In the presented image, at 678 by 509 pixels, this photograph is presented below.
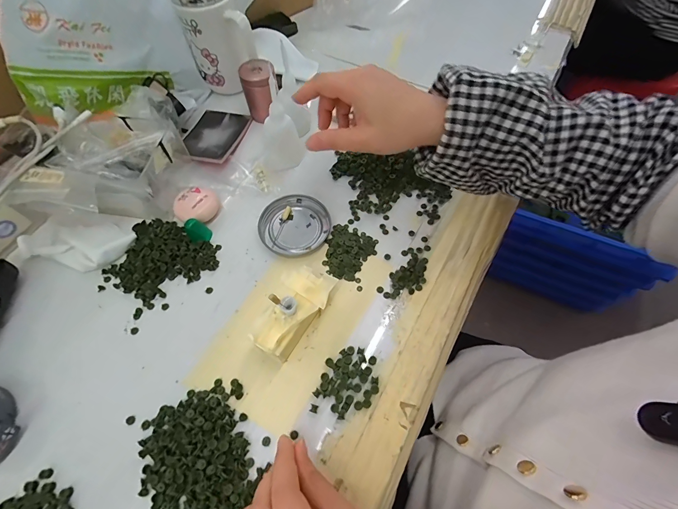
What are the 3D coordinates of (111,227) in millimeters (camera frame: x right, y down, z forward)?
(-261, -31, 368)

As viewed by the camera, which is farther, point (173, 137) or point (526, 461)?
point (173, 137)

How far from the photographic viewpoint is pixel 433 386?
28.7 centimetres

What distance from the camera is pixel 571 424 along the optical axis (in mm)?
212

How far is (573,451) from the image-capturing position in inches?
7.89

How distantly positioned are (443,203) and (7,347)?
46.9cm

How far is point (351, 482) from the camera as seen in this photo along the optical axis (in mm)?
256

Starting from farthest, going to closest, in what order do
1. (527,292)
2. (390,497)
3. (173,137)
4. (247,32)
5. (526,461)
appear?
(527,292) → (247,32) → (173,137) → (390,497) → (526,461)

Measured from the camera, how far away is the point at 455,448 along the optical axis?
30.9cm

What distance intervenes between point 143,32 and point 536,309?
1.218 meters

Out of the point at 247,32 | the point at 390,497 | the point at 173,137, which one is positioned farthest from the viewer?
the point at 247,32

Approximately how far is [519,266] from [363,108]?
3.116 feet

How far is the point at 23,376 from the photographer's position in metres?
0.295

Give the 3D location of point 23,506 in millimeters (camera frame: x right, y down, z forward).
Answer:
(-243, 194, 248)

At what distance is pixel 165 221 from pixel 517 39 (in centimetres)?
95.5

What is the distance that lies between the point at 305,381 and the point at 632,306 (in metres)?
1.135

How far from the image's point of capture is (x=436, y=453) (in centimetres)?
33.0

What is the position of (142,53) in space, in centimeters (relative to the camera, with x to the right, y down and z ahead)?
(-26.6, -27.2, 43.5)

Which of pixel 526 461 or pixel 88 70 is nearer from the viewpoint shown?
pixel 526 461

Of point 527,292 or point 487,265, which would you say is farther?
point 527,292

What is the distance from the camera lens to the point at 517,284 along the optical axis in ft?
3.575

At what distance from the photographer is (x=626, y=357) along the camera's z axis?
0.697ft

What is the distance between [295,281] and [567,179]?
0.263m
